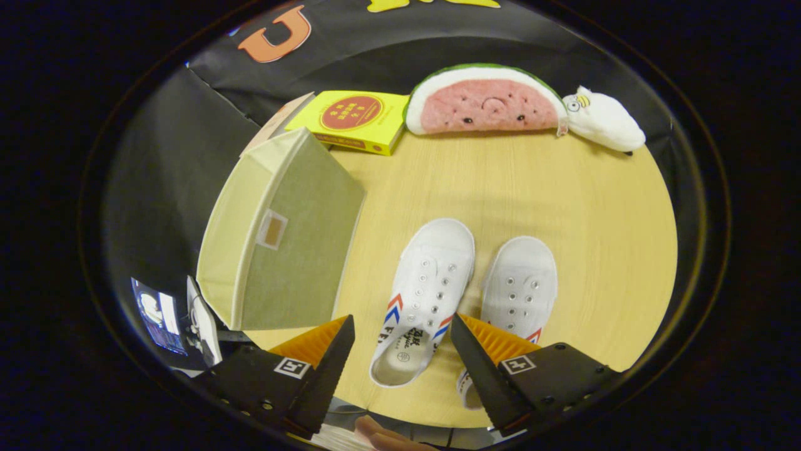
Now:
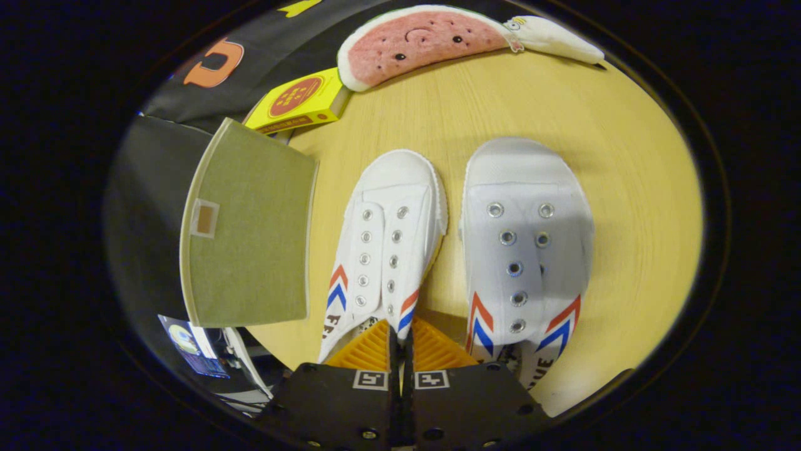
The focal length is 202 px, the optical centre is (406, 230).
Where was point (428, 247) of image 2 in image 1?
[463, 290]
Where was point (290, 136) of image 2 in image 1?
[332, 150]
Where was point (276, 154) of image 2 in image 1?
[340, 179]
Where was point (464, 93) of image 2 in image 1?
[504, 170]
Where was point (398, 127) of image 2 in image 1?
[448, 187]
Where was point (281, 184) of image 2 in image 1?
[338, 208]
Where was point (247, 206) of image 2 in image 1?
[309, 224]
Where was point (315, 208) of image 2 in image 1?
[361, 235]
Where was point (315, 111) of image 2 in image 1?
[374, 142]
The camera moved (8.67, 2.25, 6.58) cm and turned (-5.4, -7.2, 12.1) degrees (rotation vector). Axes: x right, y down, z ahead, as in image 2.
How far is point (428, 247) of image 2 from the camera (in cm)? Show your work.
Match in image 1: (463, 290)
Lens distortion: too large to triangulate
Estimated depth ≈ 13.2 cm
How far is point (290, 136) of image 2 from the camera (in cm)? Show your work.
Match in image 1: (332, 150)
Lens distortion: too large to triangulate
Estimated depth ≈ 32.2 cm
